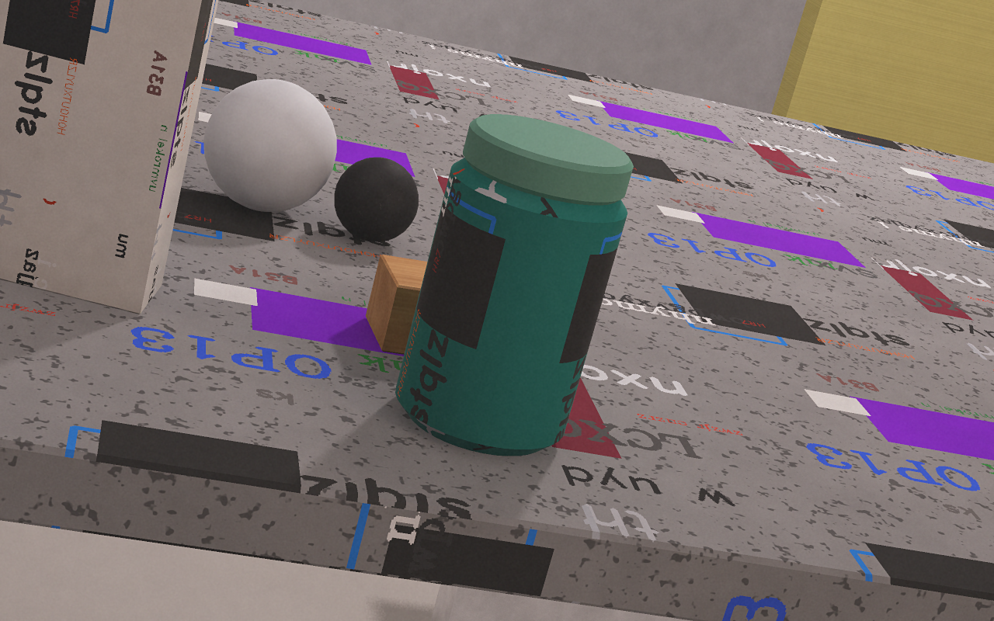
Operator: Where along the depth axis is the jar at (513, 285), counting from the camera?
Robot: 62.1cm
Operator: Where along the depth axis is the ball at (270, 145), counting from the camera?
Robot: 82.6cm
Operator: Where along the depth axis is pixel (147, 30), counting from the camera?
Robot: 65.6cm
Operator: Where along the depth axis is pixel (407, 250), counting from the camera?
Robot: 86.6cm
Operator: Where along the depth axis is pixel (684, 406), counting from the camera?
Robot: 75.3cm
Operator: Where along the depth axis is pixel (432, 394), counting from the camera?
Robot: 64.3cm
